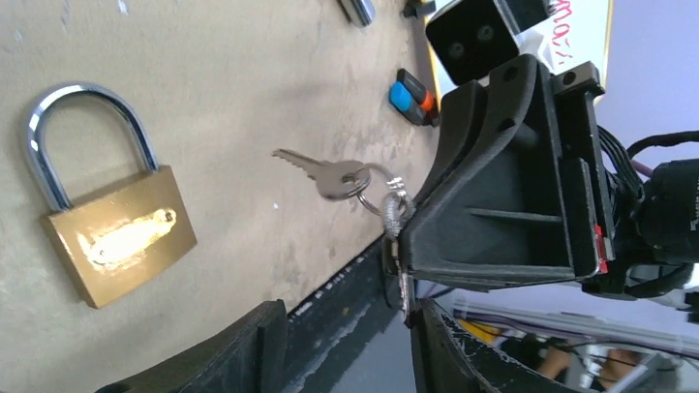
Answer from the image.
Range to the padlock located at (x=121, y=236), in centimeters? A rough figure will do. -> 20 cm, roughly.
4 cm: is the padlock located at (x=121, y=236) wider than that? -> Yep.
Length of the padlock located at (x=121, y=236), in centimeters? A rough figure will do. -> 10 cm end to end.
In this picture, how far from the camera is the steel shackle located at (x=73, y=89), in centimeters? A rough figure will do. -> 19 cm.
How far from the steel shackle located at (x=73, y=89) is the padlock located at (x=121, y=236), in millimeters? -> The distance is about 70 mm.
